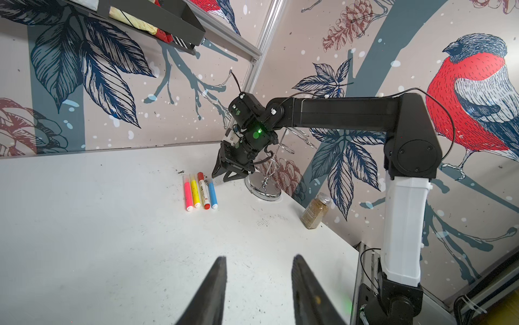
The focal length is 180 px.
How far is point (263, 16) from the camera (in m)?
0.752
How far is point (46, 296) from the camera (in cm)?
24.2
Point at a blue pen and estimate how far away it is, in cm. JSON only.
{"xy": [213, 193], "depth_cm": 53.9}
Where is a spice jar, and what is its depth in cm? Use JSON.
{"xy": [316, 210], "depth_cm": 59.8}
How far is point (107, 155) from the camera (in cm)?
50.0
